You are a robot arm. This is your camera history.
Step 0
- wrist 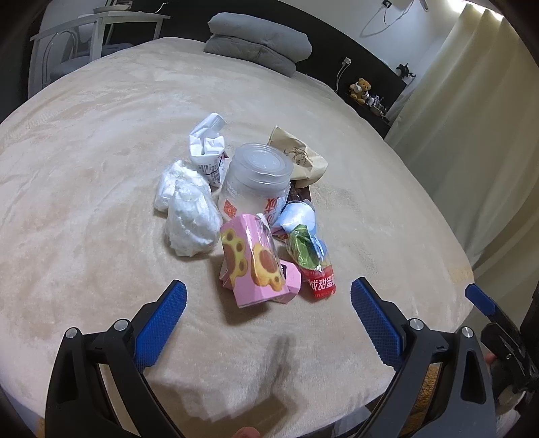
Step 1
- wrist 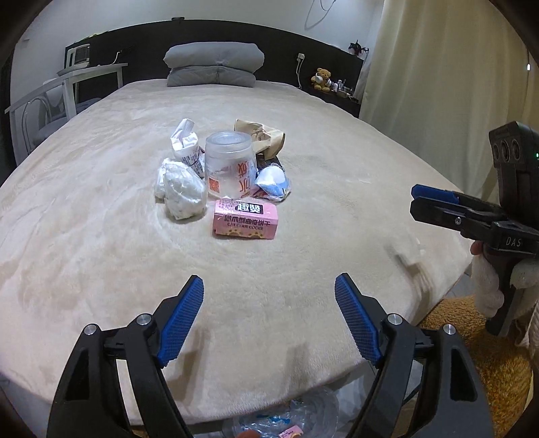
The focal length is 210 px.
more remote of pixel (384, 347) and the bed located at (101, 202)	the bed located at (101, 202)
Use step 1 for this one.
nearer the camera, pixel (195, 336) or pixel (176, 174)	pixel (195, 336)
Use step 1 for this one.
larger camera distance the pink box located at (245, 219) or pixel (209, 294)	the pink box located at (245, 219)
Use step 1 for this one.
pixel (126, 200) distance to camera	215 millimetres
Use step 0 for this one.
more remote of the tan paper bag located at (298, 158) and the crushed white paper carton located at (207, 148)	the tan paper bag
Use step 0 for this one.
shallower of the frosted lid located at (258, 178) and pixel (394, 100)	the frosted lid located at (258, 178)
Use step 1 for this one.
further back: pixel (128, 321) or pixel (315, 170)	pixel (315, 170)
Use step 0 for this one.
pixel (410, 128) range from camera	1447 millimetres
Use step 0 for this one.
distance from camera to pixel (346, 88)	1619 millimetres
